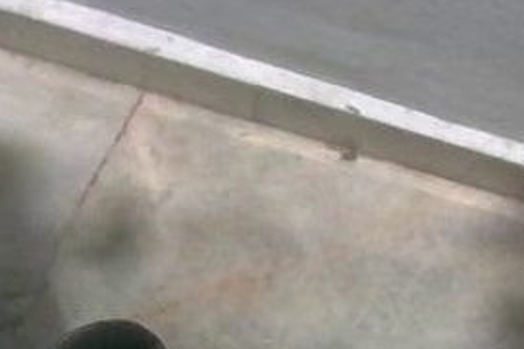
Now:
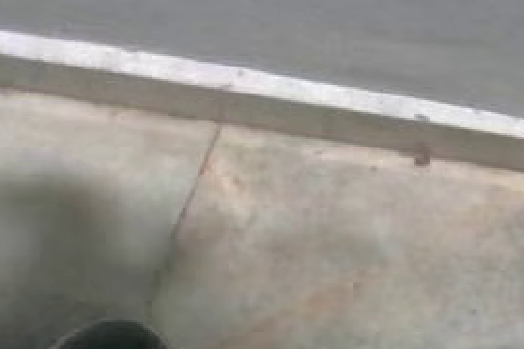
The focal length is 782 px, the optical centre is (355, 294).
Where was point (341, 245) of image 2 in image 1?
[257, 233]
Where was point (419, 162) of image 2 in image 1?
[345, 157]
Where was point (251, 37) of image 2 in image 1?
[183, 0]
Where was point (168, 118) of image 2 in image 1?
[88, 78]
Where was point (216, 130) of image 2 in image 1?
[139, 96]
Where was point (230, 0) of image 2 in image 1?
out of view
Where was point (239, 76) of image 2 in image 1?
[168, 41]
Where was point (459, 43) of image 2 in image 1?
[398, 34]
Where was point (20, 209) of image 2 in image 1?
out of view
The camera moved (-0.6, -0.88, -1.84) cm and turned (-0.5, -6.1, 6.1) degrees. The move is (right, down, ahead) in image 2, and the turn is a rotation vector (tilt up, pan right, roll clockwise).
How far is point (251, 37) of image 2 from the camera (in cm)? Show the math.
In image 1: (183, 0)
Lens distortion: small
Corrected for the turn = (183, 0) rotated by (0.5, 6.1, -6.1) degrees = (238, 13)
Shift in y = 13 - 37 = -24 px
Pixels from centre = 13 - 294 = -281 px
Depth = (focal length * move down - pixels from centre * move ahead) / shift = (782 * (-0.88) - (-281) * (-1.84)) / (-24) = (-688.16 - 517.04) / (-24) = -1205.2 / (-24) = 50.2 cm
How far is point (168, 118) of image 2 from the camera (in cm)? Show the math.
In image 1: (88, 78)
Lens distortion: small
Corrected for the turn = (88, 78) rotated by (0.5, 6.1, -6.1) degrees = (157, 102)
Shift in y = 102 - 118 = -16 px
Pixels from centre = 102 - 294 = -192 px
Depth = (focal length * move down - pixels from centre * move ahead) / shift = (782 * (-0.88) - (-192) * (-1.84)) / (-16) = (-688.16 - 353.28) / (-16) = -1041.44 / (-16) = 65.1 cm
